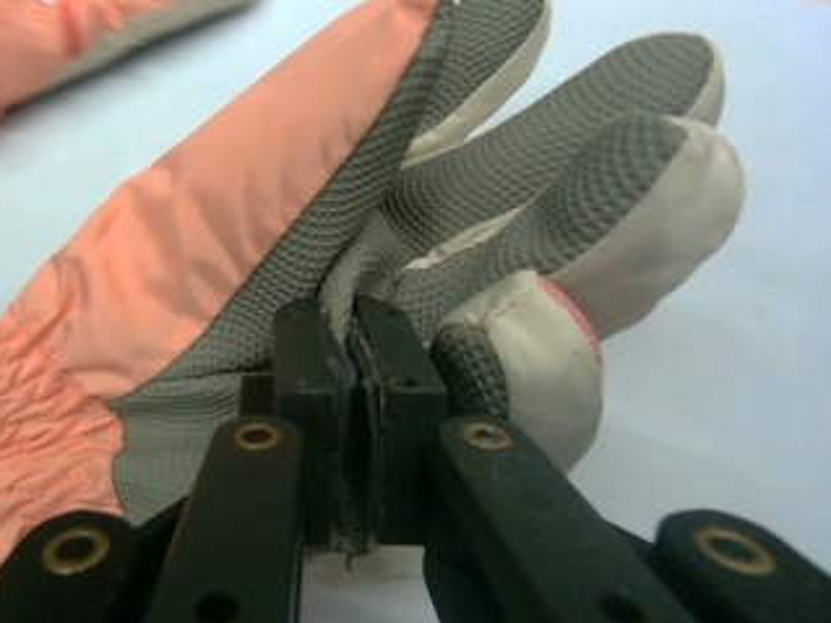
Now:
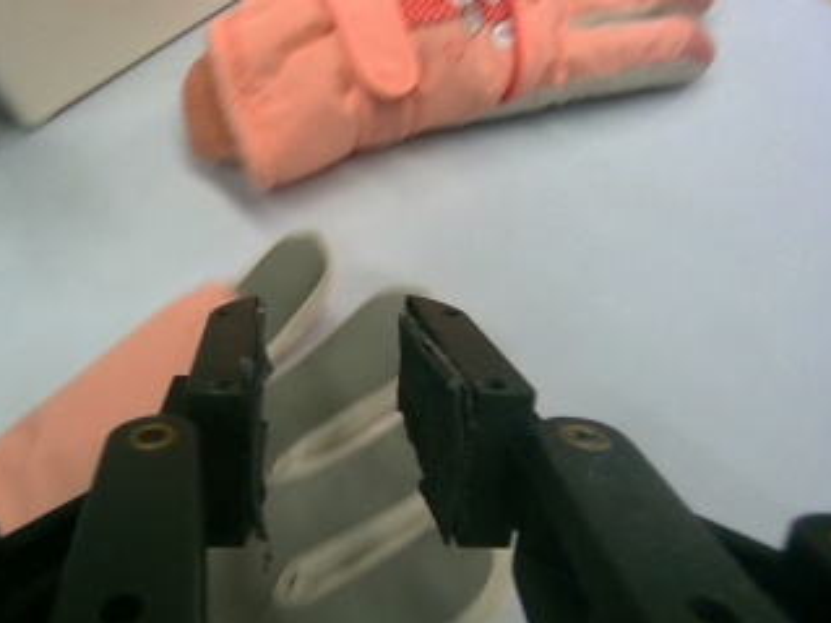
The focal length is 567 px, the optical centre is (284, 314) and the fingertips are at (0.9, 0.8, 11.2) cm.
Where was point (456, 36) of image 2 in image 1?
out of view
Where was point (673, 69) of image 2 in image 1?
out of view
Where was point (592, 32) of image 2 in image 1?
out of view
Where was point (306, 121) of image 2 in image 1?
out of view
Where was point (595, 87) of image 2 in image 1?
[157, 23]
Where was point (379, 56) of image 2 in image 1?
out of view
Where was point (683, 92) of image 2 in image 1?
[251, 10]
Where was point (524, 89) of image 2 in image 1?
[87, 39]
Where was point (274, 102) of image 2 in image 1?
out of view
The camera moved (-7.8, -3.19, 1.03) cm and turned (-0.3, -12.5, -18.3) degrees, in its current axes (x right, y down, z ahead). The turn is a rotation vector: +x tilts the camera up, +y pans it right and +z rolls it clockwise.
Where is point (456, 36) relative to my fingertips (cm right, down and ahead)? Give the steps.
In image 1: out of view, so can't triangulate
Depth: about 19.6 cm
Right of the camera = (x - centre x) * depth / focal length = (456 - 284) * 19.6 / 567 = 5.9 cm
Down from the camera = (y - centre y) * depth / focal length = (36 - 314) * 19.6 / 567 = -9.6 cm
From the fingertips = (right, down, depth) - fingertips = (5.9, -9.6, 19.6) - (0.9, 0.8, 11.2) = (5.0, -10.4, 8.4) cm
Would the fingertips close on that exact spot? no
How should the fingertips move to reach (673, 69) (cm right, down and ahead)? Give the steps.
In image 1: out of view, so can't triangulate
Depth: about 20.8 cm
Right of the camera: about 14.4 cm
Down from the camera: about -9.1 cm
From the fingertips = (right, down, depth) - fingertips = (14.4, -9.1, 20.8) - (0.9, 0.8, 11.2) = (13.5, -9.9, 9.6) cm
Would the fingertips close on that exact spot? no
